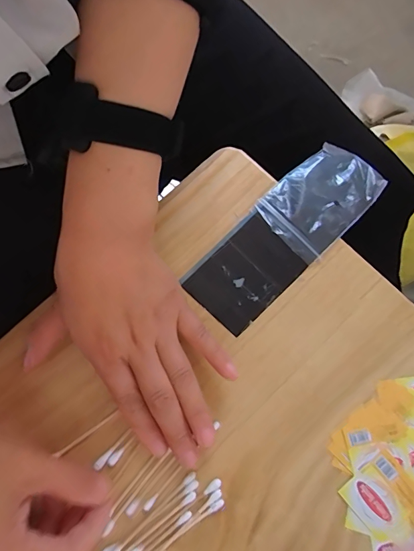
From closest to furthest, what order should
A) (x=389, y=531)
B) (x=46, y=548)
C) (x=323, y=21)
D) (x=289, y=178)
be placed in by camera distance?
(x=46, y=548)
(x=389, y=531)
(x=289, y=178)
(x=323, y=21)

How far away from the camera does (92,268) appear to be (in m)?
0.230

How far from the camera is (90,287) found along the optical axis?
23.3 cm

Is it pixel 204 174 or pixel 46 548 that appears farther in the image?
pixel 204 174

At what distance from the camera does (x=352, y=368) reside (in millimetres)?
276

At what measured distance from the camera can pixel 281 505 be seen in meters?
0.256

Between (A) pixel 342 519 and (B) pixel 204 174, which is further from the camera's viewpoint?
(B) pixel 204 174

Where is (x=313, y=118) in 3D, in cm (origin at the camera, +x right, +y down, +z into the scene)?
(10.5, -15.6, 38.8)

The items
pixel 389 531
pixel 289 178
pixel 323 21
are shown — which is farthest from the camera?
pixel 323 21

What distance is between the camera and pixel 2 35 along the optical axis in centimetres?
16.5

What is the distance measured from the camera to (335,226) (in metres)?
0.302

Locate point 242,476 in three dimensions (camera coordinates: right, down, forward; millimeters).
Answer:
(24, 134, 261)

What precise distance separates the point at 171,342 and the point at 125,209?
0.090 metres

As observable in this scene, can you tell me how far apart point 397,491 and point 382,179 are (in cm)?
23.1

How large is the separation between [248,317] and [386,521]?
0.519ft

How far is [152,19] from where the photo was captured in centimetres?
20.4

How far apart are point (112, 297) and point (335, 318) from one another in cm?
15.8

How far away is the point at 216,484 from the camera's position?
257 millimetres

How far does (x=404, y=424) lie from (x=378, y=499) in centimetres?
5.1

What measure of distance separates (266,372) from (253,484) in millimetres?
73

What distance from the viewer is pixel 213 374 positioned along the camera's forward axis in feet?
0.883

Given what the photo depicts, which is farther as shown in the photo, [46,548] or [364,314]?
[364,314]

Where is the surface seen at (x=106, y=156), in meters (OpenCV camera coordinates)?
(-0.055, -0.065, 0.214)
